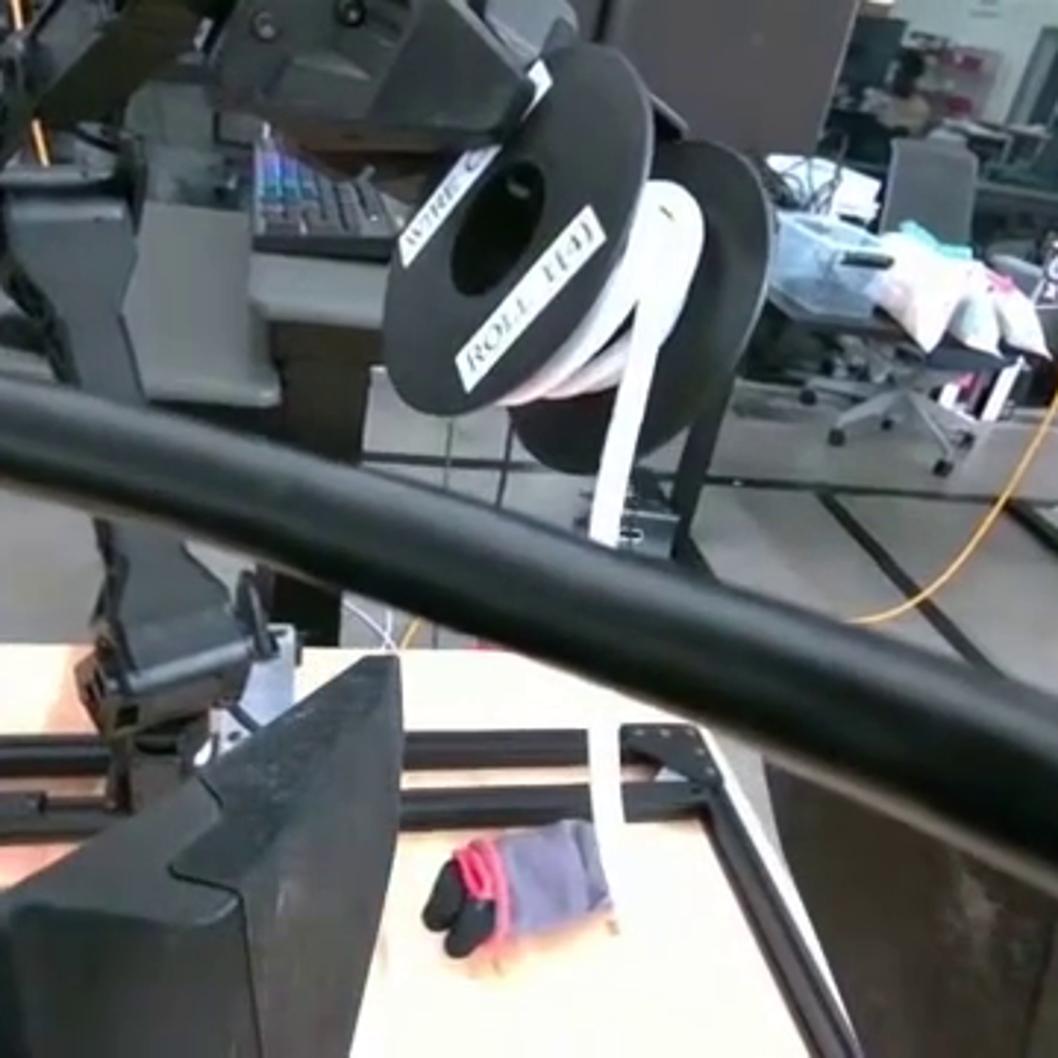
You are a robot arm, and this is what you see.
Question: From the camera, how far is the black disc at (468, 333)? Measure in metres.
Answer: 0.165

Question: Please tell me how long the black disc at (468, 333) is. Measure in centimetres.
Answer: 6.5

